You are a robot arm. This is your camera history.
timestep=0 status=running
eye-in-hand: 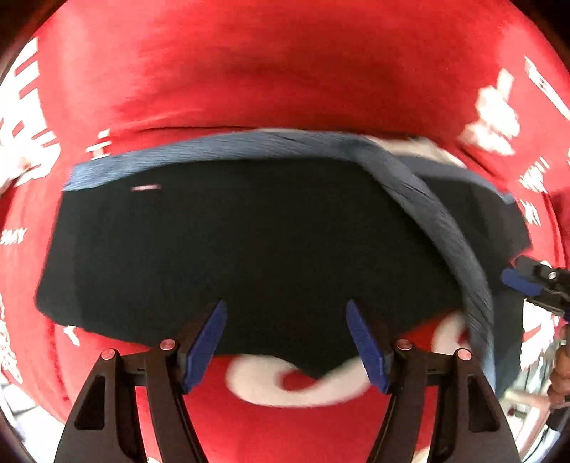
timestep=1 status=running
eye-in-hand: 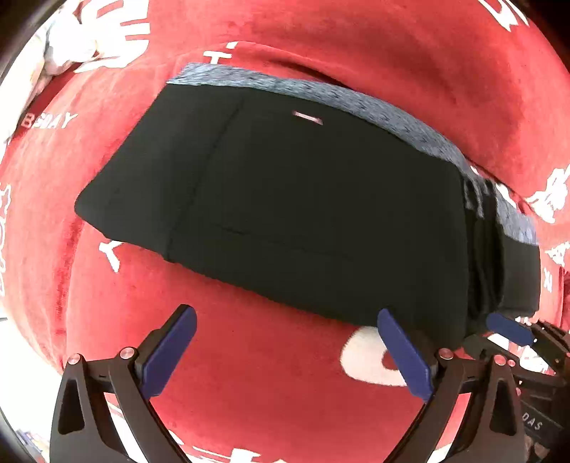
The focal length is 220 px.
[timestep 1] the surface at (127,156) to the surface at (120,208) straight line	70 mm
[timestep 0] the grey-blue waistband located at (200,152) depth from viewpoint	206 mm
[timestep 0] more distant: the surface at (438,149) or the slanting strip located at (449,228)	The surface at (438,149)
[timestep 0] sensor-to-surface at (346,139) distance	205 mm
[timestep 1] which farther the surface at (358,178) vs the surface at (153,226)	The surface at (358,178)
